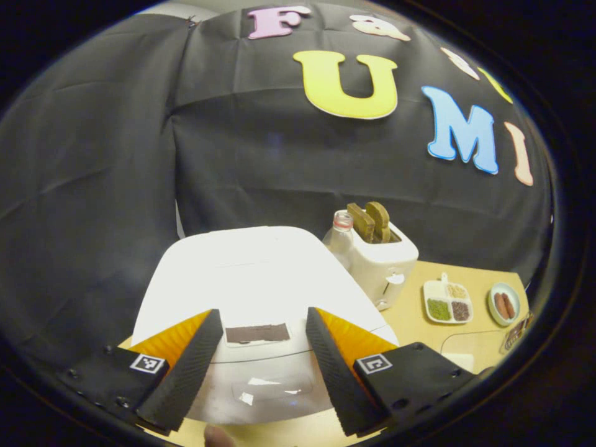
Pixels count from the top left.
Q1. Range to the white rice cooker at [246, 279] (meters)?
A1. approx. 0.199 m

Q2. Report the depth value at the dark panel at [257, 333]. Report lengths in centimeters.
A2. approx. 13.2 cm

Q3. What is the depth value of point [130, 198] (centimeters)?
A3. approx. 48.9 cm

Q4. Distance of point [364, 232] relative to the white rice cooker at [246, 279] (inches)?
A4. approx. 11.4 in

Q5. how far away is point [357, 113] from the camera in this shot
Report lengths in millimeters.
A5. approx. 503 mm

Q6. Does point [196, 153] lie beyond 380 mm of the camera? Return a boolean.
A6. true

